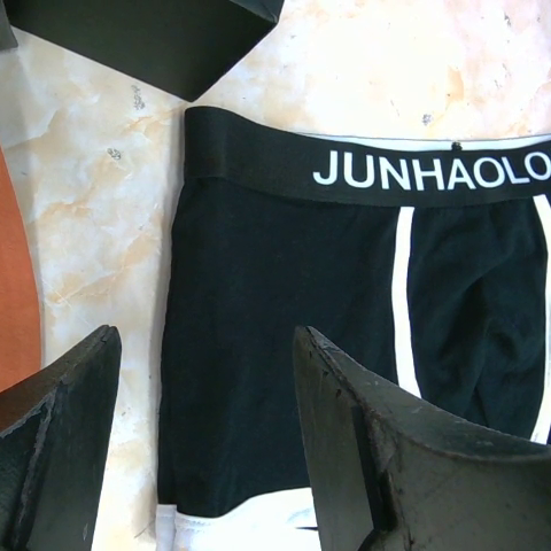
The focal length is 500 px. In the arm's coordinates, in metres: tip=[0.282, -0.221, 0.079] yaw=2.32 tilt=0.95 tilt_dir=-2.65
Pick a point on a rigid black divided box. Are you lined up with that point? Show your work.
Rigid black divided box: at (171, 43)
Spot straight below the gripper: (152, 326)
Gap right in the picture: about -0.006 m, ignoring height (the point only appears right of the landing spot because of the viewpoint)
Gap up in the picture: about 0.101 m
Picture right, in the arm's axes = (cos(yaw), sin(yaw)) = (cos(2.32), sin(2.32)) = (-0.681, 0.732)
Picture up, in the arm's axes = (-sin(yaw), cos(yaw)) = (-0.732, -0.681)
Move = gap right * picture right + gap up * picture up = -0.006 * (-0.681, 0.732) + 0.101 * (-0.732, -0.681) = (-0.070, -0.073) m
Goal = tip + move = (0.282, -0.221) + (-0.070, -0.073) = (0.212, -0.294) m
Length of the move = sqrt((-0.070)^2 + (-0.073)^2) = 0.101 m
Lined up (within 0.02 m)? 0.101 >= 0.02, so no
